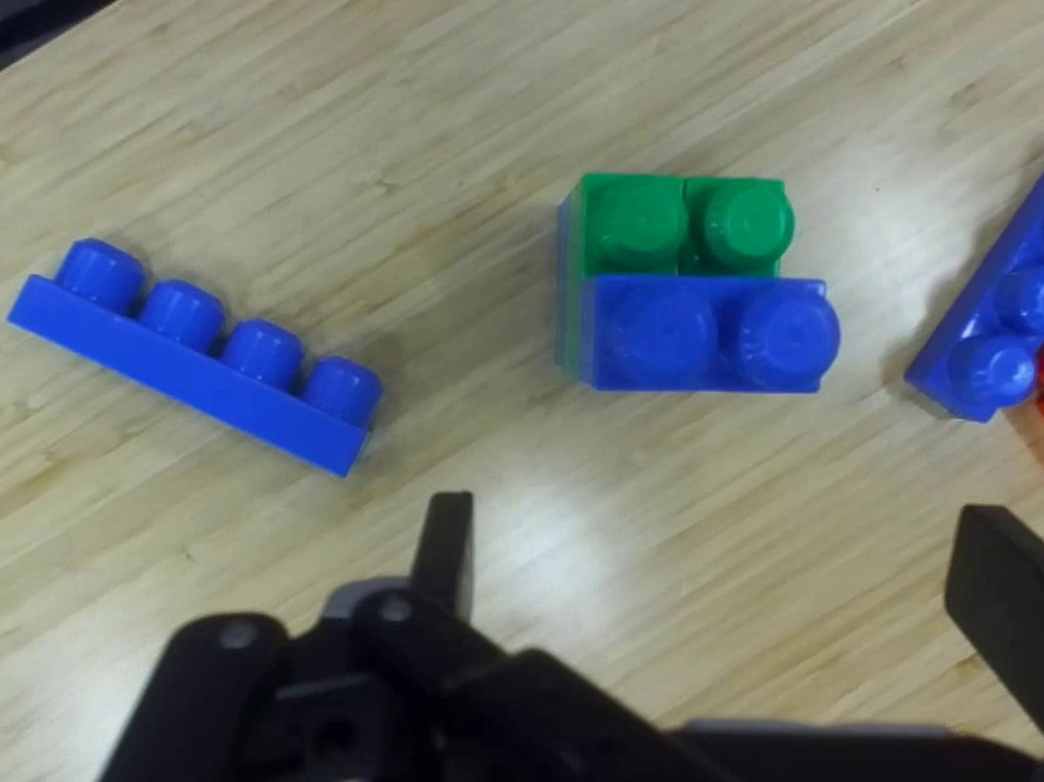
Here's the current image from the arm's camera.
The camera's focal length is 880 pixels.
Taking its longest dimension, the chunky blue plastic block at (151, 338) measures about 4.7 inches.
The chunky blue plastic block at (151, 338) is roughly 1.5 inches across.
